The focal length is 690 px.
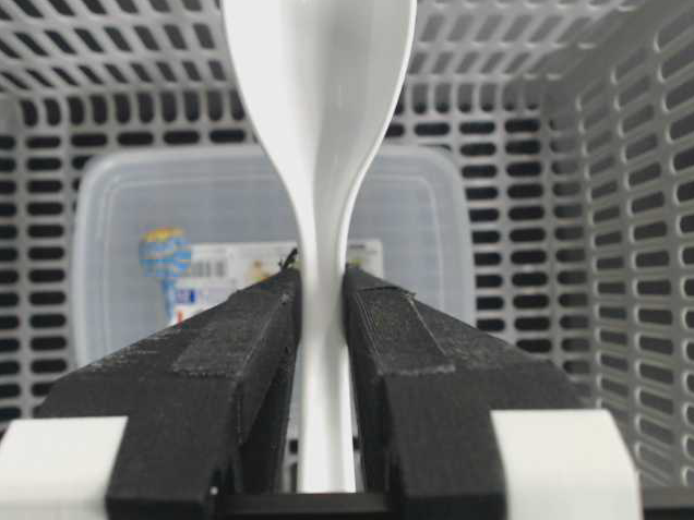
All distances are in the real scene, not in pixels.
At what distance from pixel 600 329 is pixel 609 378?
0.031 meters

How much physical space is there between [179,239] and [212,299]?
0.040 metres

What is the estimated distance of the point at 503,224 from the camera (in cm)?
46.5

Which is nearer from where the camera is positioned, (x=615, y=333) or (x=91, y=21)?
(x=91, y=21)

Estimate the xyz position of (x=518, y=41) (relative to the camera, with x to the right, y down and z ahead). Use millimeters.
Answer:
(100, -127, 403)

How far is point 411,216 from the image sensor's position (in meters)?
0.378

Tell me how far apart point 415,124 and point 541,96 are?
0.291 feet

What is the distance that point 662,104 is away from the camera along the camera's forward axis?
0.361 meters

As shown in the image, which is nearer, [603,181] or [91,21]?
[91,21]

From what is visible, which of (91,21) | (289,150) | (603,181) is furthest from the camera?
(603,181)

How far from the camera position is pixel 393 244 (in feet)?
1.234

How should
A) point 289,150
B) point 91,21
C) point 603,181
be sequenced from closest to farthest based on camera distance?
point 289,150 < point 91,21 < point 603,181

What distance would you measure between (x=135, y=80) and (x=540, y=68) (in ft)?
0.830

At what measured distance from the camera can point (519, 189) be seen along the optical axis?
1.557 ft

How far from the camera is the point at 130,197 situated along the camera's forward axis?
0.366 metres

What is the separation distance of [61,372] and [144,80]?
0.628 feet

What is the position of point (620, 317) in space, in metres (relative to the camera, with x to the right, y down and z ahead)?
(0.165, 0.035, 0.422)

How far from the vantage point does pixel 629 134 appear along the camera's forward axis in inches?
15.52

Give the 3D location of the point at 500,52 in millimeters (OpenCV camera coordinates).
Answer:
(93, -125, 419)

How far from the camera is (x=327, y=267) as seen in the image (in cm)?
16.0

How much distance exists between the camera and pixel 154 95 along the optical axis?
0.440 m

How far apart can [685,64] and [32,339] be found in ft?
1.331

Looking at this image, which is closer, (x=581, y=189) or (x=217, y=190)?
(x=217, y=190)
